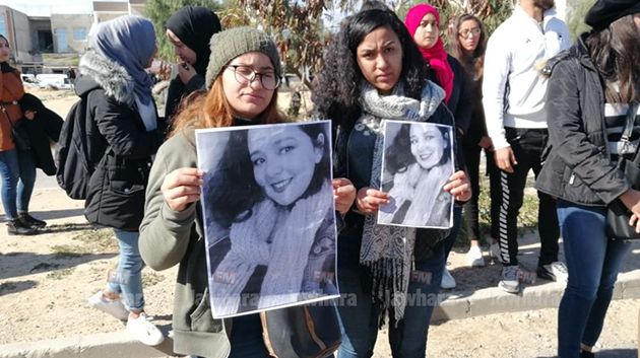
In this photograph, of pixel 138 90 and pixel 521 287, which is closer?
pixel 138 90

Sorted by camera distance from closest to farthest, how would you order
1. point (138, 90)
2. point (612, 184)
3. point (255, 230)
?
point (255, 230)
point (612, 184)
point (138, 90)

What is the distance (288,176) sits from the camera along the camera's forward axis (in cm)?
148

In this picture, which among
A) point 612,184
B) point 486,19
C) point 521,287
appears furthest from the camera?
point 486,19

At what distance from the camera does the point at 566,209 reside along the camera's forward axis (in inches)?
96.1

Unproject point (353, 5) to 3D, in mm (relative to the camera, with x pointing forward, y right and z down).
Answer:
(6160, 407, -2141)

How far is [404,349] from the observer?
2193 millimetres

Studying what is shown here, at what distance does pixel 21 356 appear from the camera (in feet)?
10.1

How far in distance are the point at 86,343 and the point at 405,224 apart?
236 centimetres

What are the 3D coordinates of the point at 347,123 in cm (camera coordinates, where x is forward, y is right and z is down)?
(202, 11, -23)

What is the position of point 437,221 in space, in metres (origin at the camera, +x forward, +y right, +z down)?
(1.88, 0.44, 0.16)

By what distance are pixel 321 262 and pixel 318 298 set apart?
118 mm

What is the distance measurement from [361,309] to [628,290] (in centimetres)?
290

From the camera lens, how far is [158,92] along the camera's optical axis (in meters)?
3.65

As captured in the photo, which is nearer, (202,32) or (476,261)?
(202,32)

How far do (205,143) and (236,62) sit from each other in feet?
1.10

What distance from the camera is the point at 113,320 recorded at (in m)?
3.51

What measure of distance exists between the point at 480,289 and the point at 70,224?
4.57 meters

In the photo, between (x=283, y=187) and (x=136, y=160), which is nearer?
(x=283, y=187)

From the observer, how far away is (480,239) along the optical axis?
183 inches

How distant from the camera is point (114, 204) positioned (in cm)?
293

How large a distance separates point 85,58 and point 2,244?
322 cm

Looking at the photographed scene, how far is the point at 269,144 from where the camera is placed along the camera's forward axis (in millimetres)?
1432
